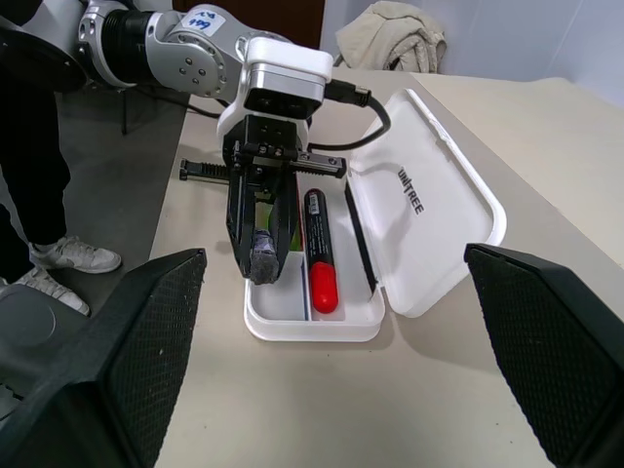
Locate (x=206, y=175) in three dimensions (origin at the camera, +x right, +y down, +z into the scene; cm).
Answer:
(-7.1, -4.2, 27.2)

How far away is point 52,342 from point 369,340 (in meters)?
0.32

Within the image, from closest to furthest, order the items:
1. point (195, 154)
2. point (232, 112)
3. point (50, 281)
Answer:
point (232, 112)
point (195, 154)
point (50, 281)

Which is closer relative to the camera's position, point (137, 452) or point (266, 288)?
point (137, 452)

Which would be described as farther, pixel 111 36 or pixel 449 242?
pixel 111 36

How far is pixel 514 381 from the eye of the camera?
80 millimetres

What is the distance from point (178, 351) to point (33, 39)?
0.30 meters

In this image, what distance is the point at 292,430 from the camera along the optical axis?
195mm

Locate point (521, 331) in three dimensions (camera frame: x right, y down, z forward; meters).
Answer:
(0.043, 0.020, 0.078)

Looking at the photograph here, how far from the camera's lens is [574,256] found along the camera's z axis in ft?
1.09

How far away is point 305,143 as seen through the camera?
26.3 centimetres

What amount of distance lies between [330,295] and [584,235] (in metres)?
0.28

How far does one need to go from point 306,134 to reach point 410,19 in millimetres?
963

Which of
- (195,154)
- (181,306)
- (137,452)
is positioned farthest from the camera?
(195,154)

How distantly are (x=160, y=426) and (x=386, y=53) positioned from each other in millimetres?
1149

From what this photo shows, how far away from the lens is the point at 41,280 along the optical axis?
0.95 metres

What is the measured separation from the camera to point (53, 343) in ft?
1.22

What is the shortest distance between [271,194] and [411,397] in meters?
0.15

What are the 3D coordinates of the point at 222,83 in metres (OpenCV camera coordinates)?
(-0.062, -0.112, 0.284)

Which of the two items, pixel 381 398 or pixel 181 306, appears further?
pixel 381 398

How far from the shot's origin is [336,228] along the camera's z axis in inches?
12.46

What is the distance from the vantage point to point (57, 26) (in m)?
0.27

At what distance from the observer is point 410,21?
40.14 inches
